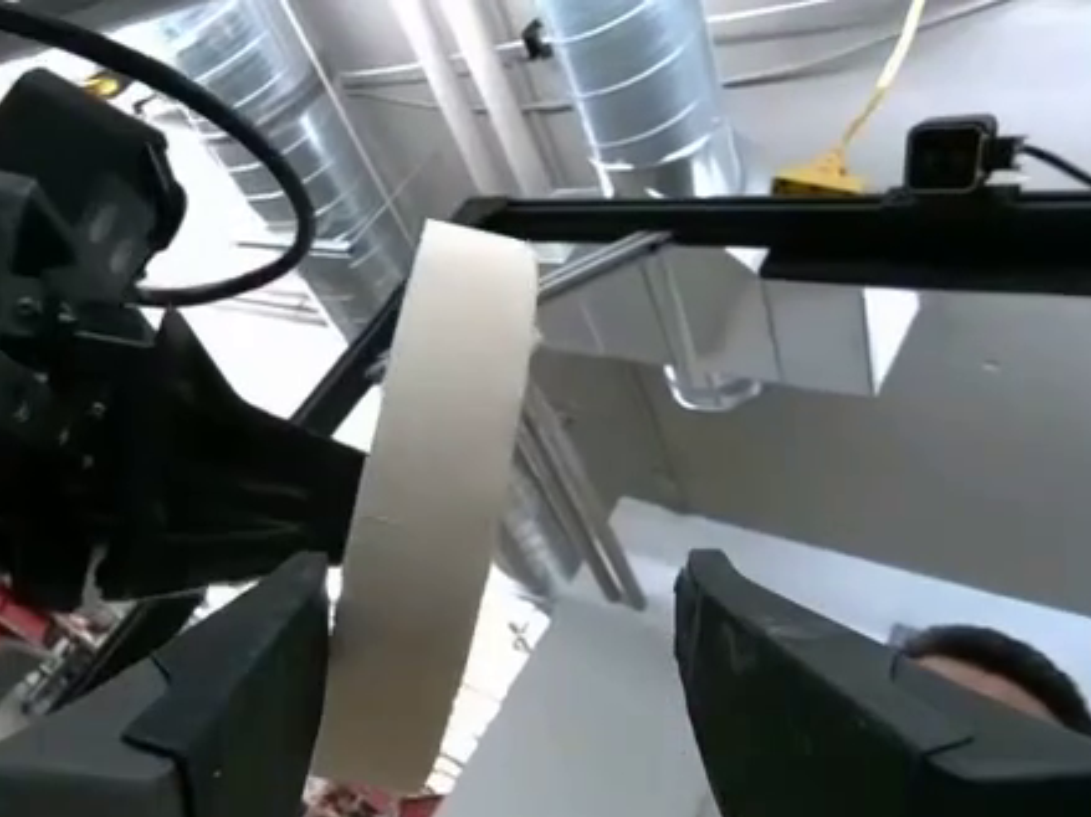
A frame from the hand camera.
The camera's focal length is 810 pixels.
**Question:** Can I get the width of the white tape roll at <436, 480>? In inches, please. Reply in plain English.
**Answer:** The white tape roll at <436, 480> measures 0.7 in across.

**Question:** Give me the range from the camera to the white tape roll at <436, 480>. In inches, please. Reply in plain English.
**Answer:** The camera sees the white tape roll at <436, 480> at a depth of 4.3 in.

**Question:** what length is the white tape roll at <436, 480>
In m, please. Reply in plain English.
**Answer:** The actual length of the white tape roll at <436, 480> is close to 0.084 m.

